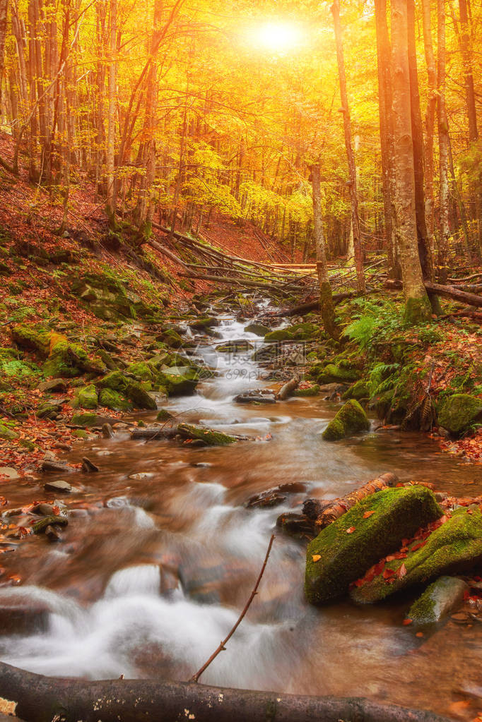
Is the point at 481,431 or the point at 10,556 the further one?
the point at 481,431

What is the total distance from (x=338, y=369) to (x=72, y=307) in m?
7.58

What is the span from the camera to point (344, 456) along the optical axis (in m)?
6.74

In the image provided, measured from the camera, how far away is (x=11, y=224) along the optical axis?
12.4m

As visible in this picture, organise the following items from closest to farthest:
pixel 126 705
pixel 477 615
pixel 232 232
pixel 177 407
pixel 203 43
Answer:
pixel 126 705, pixel 477 615, pixel 177 407, pixel 203 43, pixel 232 232

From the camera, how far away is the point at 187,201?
22.9 m

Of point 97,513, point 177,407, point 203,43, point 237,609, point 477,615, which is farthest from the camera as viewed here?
point 203,43

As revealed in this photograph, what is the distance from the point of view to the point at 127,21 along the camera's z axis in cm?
1650

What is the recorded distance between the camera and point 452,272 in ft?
46.0

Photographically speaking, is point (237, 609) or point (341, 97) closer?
point (237, 609)

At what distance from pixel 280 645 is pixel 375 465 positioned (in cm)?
328

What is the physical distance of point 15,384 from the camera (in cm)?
836

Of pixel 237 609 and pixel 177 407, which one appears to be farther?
pixel 177 407

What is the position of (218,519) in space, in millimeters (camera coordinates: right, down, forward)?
(-279, 1925, 5320)

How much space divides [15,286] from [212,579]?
968 cm

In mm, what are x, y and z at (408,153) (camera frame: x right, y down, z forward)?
(3155, -3922, 8258)

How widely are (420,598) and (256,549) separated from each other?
6.34ft

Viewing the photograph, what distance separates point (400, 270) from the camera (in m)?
11.7

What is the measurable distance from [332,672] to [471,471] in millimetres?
3273

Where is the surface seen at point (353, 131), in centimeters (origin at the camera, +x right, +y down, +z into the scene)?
(477, -979, 1864)

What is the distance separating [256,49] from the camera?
14.5 metres

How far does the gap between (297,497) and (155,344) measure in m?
8.46

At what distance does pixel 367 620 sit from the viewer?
3172 mm
